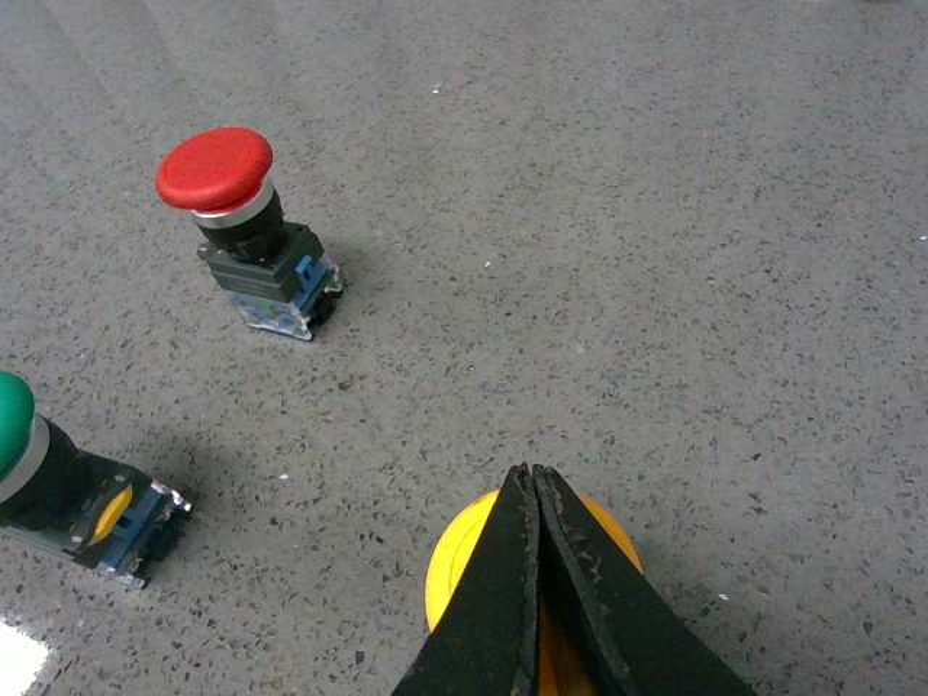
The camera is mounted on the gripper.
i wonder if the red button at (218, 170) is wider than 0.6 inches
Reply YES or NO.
YES

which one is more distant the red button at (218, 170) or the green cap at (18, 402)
red button

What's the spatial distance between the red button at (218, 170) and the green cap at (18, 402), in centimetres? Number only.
8.9

